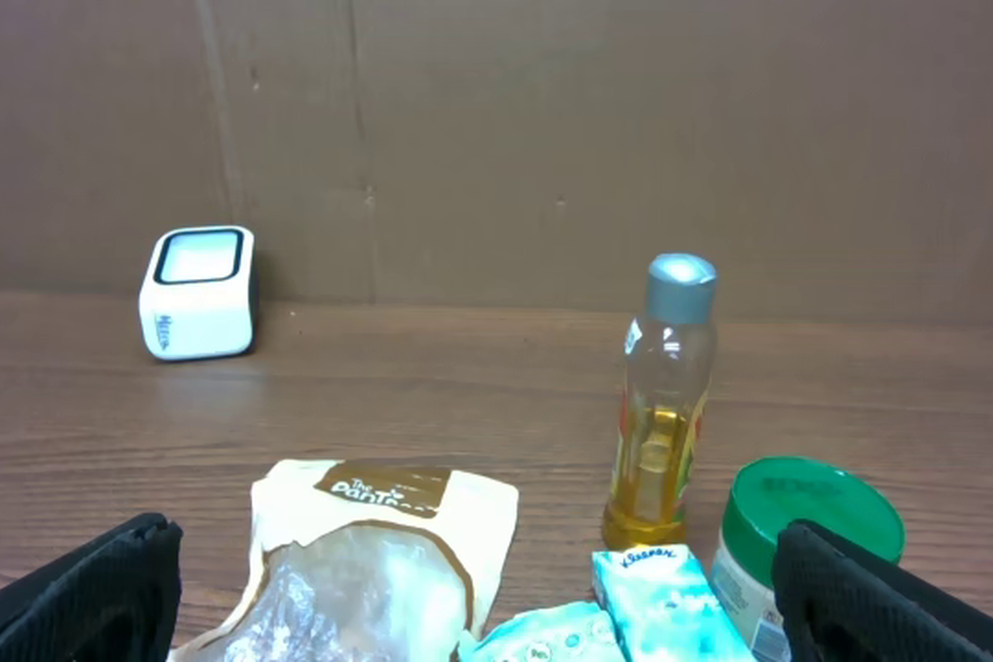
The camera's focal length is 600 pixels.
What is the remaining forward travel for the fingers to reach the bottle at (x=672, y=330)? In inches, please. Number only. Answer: 7.1
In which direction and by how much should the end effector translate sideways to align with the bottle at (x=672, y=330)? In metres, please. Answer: right: 0.083
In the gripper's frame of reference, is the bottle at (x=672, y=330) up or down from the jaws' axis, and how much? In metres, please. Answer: down: 0.044
